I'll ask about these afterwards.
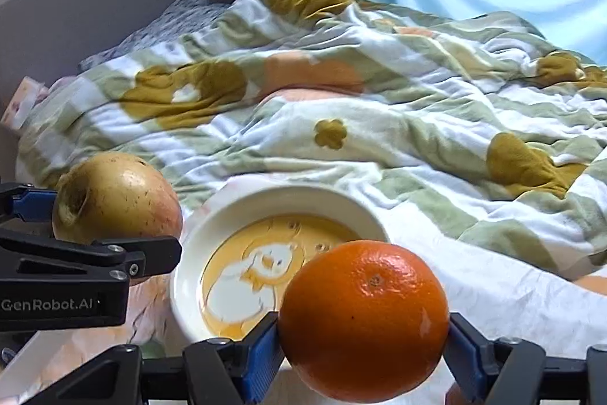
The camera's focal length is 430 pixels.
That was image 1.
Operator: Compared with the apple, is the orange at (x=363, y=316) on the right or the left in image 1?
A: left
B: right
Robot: B
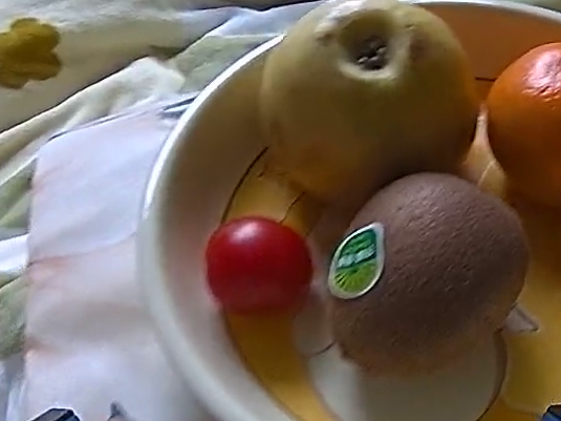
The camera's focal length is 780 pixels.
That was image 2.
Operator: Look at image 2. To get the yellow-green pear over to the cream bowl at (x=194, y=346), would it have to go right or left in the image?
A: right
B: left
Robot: B
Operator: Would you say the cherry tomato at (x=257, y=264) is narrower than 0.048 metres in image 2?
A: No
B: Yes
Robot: B
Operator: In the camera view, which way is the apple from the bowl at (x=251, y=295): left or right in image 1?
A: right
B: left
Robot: B
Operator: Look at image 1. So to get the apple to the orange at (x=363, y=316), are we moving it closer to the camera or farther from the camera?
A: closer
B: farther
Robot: A
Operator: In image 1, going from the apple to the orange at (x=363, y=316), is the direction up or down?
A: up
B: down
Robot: B
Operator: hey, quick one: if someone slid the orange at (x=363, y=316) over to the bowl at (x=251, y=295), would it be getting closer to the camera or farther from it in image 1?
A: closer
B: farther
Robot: B
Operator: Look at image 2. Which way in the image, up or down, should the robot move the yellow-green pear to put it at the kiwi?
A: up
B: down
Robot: B
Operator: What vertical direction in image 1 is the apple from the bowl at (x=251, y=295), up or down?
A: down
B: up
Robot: B
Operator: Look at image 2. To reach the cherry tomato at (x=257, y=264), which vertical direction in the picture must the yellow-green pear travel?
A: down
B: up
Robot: A
